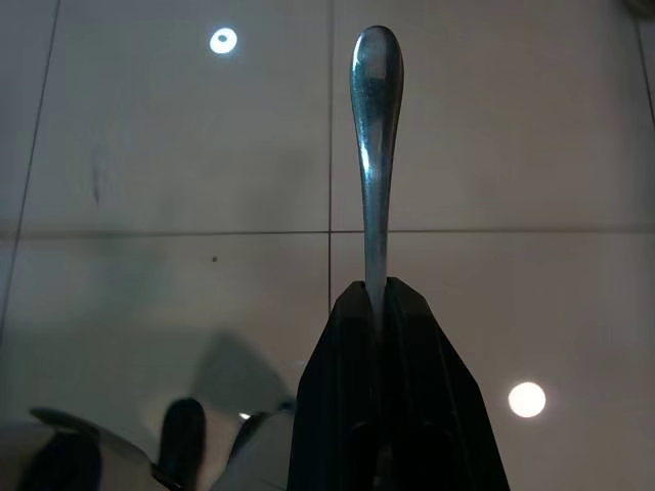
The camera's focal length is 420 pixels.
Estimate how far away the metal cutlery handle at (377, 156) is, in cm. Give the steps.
Physical size ≈ 7.3 cm
Edge pixels: (377, 26), (377, 315)
Size in pixels = 315 − 26 = 289 px
Depth = focal length × physical size / size in pixels = 420 × 7.3 / 289 = 10.6 cm
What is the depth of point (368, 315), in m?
0.085
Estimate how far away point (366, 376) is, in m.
0.072
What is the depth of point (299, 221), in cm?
75.1
